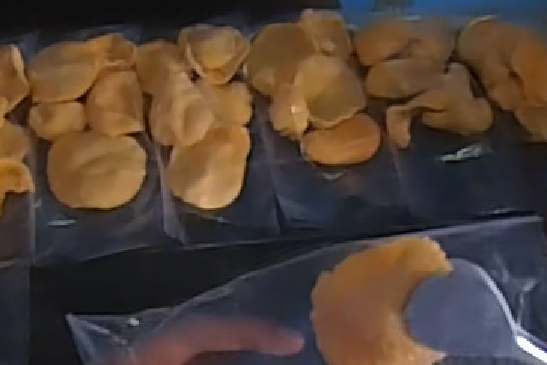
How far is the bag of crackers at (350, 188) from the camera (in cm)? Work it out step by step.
Edge pixels: (258, 102), (408, 226)
Real size ≈ 13.8 cm
Apparent size = sqrt((408 - 258)^2 + (226 - 102)^2) = 195 px
Focal length ≈ 850 px
Depth = focal length * real size / apparent size = 850 * 13.8 / 195 = 60.2 cm
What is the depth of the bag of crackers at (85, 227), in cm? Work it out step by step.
Edge pixels: (75, 32), (103, 256)
Real size ≈ 15.9 cm
Apparent size = sqrt((103 - 75)^2 + (256 - 32)^2) = 226 px
Depth = focal length * real size / apparent size = 850 * 15.9 / 226 = 59.8 cm
